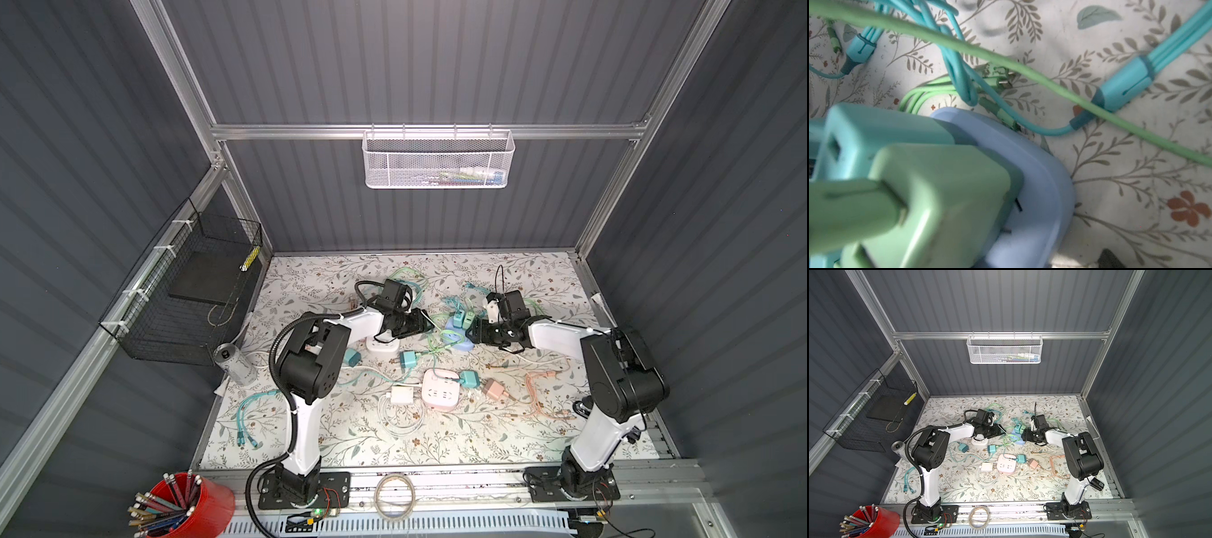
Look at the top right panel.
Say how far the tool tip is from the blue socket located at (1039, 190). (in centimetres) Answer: approximately 3.6 centimetres
